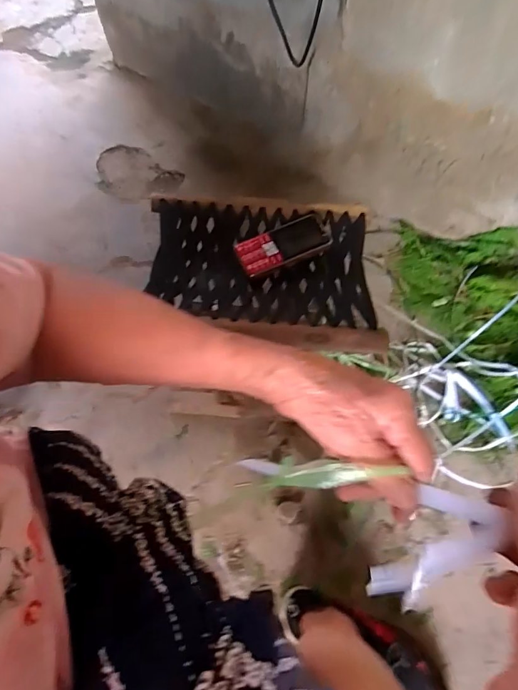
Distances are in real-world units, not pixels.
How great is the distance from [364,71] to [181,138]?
51.7 cm

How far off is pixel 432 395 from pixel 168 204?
573 millimetres

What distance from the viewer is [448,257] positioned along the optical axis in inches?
34.26

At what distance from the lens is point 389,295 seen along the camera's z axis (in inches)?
33.93

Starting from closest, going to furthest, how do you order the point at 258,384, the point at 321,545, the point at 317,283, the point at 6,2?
1. the point at 258,384
2. the point at 317,283
3. the point at 321,545
4. the point at 6,2

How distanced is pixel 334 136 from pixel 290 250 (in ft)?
1.970

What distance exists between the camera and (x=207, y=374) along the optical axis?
10.70 inches

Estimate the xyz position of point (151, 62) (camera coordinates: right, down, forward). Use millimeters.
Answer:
(-335, -885, 1167)

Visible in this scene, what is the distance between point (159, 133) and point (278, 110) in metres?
0.349

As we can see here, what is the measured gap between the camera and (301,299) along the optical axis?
506mm

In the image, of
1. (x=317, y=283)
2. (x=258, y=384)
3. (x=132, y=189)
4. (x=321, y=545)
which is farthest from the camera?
(x=132, y=189)

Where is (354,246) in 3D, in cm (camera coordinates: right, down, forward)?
(13.0, -13.7, 53.9)

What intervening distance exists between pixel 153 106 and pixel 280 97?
0.431 m

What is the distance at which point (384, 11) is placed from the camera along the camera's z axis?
708mm

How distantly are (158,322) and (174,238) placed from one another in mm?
293

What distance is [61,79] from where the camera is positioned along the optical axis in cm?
125.3

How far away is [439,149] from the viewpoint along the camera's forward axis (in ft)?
2.613

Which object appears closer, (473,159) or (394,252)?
(473,159)

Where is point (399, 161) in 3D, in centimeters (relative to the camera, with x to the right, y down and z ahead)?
(30.7, -40.5, 85.2)

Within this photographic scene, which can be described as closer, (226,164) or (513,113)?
(513,113)

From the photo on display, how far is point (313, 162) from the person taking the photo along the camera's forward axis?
993mm

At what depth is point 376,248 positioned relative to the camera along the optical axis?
917 mm

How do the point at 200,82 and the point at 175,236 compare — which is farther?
the point at 200,82
